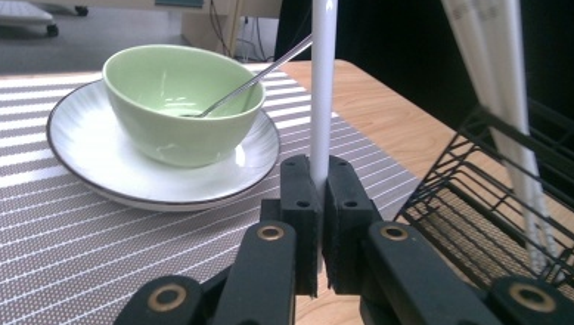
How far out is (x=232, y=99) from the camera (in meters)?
0.29

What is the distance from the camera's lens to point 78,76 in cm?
33.7

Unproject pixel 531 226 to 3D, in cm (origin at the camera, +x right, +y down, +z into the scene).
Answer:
(16.8, 4.4, 22.1)

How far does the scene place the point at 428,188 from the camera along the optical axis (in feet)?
0.90

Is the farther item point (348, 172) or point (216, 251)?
point (216, 251)

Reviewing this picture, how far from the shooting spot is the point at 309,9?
1.33m

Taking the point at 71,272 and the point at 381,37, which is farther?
the point at 381,37

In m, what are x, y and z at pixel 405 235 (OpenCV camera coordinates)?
(0.026, 0.016, 0.071)

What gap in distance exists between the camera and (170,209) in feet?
0.68

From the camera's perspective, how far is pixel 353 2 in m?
1.23

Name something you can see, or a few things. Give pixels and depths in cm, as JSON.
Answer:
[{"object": "white stick", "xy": [322, 83], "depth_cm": 8.7}, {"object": "green bowl", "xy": [180, 98], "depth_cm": 29.7}]

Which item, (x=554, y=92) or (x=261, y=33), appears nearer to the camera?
(x=554, y=92)

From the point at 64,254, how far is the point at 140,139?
0.09 m

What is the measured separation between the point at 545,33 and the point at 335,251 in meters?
0.82

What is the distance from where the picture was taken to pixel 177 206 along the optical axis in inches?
8.09

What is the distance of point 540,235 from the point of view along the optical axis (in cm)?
22.3

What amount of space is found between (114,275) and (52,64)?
1544 mm

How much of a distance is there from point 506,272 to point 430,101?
2.933 feet
